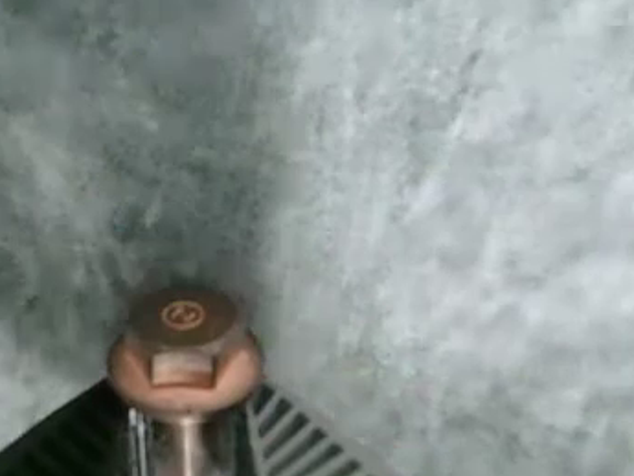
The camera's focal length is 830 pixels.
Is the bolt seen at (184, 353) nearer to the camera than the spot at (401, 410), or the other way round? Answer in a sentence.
For the spot at (401, 410) versus the bolt seen at (184, 353), closer to the camera is the bolt seen at (184, 353).
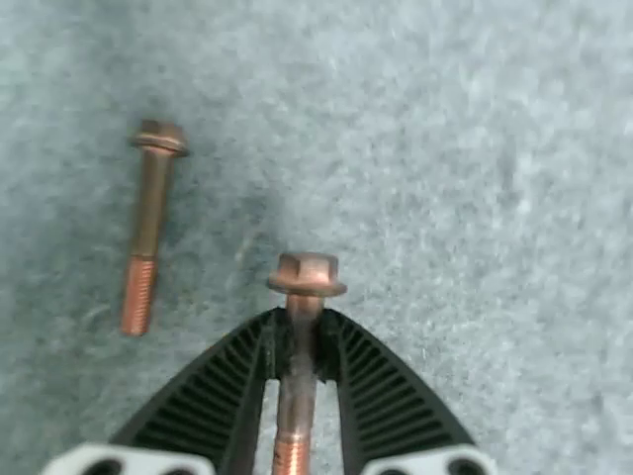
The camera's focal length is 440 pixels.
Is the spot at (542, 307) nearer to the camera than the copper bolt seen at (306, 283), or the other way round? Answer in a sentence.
For the copper bolt seen at (306, 283) versus the spot at (542, 307), closer to the camera is the copper bolt seen at (306, 283).
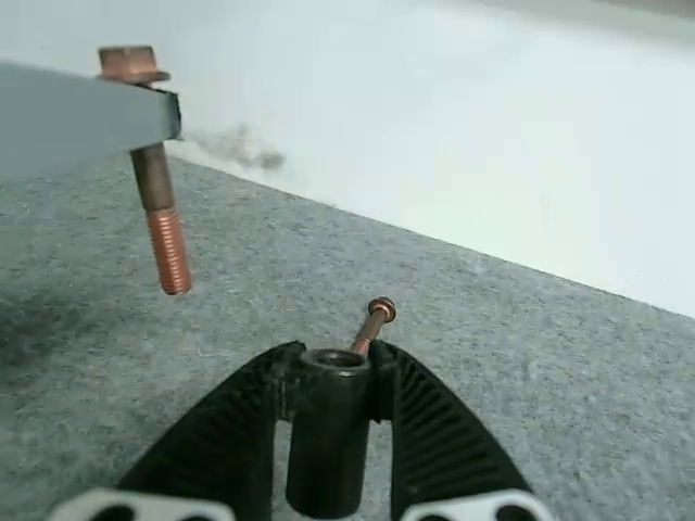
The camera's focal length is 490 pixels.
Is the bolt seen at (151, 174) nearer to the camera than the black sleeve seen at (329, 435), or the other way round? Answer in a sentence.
For the black sleeve seen at (329, 435) versus the bolt seen at (151, 174), closer to the camera is the black sleeve.
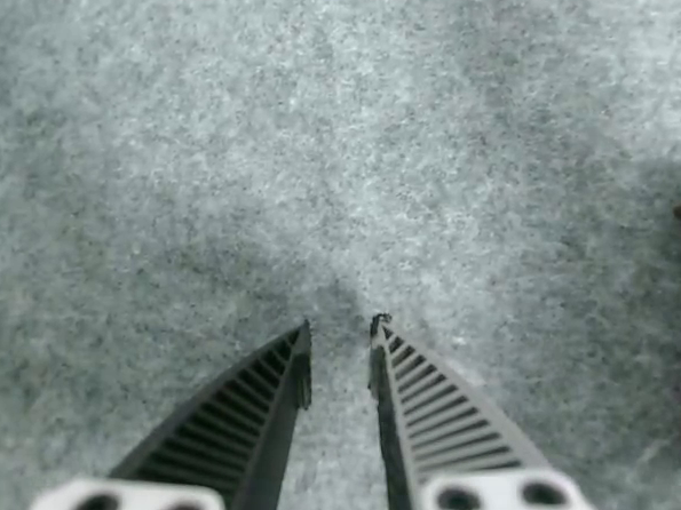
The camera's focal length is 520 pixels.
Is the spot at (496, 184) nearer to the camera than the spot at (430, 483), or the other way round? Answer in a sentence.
For the spot at (430, 483) versus the spot at (496, 184), closer to the camera is the spot at (430, 483).
